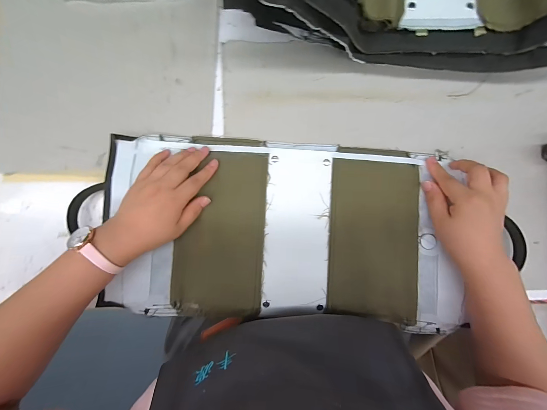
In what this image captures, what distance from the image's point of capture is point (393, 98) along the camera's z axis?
339 mm

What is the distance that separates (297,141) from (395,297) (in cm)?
25.4

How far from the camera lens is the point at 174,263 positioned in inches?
12.46

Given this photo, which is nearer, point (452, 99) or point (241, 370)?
point (241, 370)

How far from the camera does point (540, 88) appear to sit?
1.104 feet

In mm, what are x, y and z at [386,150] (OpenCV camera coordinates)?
(163, -78, 335)

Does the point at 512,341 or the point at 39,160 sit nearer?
the point at 512,341

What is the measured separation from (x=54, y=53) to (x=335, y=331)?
0.522 metres

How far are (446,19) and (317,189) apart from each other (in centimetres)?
26.5

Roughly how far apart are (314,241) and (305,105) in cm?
19.7

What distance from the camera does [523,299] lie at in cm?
26.7

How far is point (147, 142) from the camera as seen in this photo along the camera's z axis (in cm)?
32.5

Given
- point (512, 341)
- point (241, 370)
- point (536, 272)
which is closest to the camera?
point (241, 370)

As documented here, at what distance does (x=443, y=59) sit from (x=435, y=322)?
1.169 ft

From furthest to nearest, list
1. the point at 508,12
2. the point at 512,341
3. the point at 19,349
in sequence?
the point at 508,12
the point at 512,341
the point at 19,349

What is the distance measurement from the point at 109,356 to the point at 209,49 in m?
0.507

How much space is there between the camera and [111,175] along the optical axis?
0.313 m

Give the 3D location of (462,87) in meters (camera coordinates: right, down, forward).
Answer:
(0.278, -0.173, 0.341)

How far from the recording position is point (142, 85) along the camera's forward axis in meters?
0.335

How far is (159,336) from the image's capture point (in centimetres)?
43.1

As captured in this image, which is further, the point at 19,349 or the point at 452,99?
the point at 452,99

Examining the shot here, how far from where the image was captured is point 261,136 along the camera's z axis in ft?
1.095

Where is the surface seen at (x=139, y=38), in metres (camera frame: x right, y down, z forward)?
(-0.193, -0.240, 0.334)
